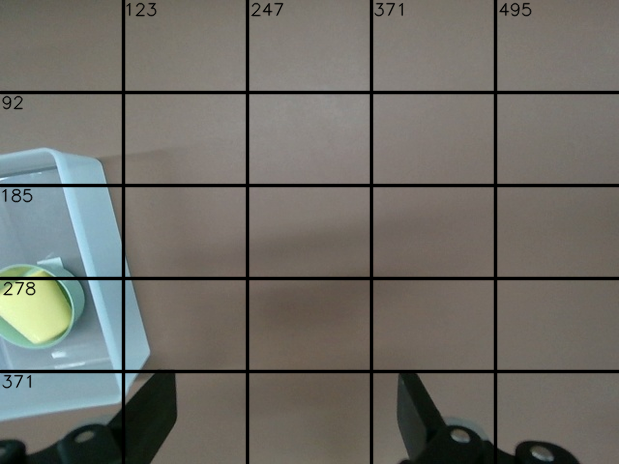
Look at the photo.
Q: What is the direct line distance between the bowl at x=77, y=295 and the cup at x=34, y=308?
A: 2.1 in.
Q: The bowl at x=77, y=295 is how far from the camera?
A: 20.8 in.
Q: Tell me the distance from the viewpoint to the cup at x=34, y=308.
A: 19.1 in.
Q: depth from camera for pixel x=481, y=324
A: 22.3 in.
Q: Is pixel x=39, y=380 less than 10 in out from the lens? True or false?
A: False.
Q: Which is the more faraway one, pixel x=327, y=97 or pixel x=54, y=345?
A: Pixel x=54, y=345.
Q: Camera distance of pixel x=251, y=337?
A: 22.5 in.
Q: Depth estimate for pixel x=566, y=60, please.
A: 19.1 in.
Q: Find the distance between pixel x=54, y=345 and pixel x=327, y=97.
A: 21.6 in.
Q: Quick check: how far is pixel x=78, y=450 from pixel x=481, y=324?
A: 22.6 in.
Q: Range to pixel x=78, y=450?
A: 3.8 in.
